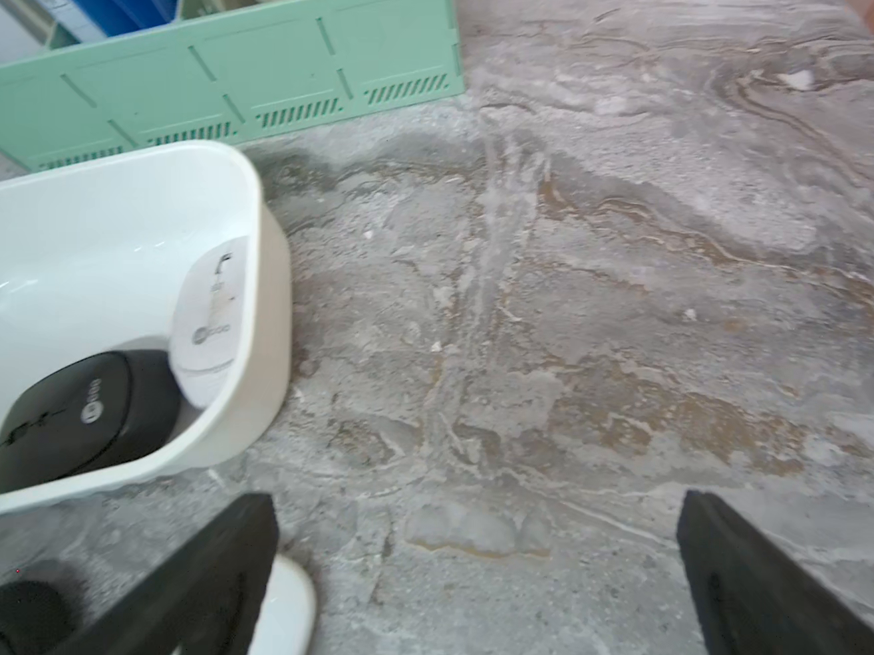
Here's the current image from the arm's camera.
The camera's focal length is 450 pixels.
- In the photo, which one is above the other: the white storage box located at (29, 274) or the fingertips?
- In the photo, the white storage box located at (29, 274) is above the fingertips.
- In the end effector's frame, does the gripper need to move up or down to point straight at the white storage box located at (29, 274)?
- To aim directly at the white storage box located at (29, 274), the end effector must shift, in its own frame, down.
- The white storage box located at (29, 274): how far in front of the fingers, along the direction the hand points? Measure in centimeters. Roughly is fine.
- The white storage box located at (29, 274) is 20 cm ahead.
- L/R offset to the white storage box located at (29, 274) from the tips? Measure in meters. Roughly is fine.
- Roughly 0.30 m to the left for the white storage box located at (29, 274).
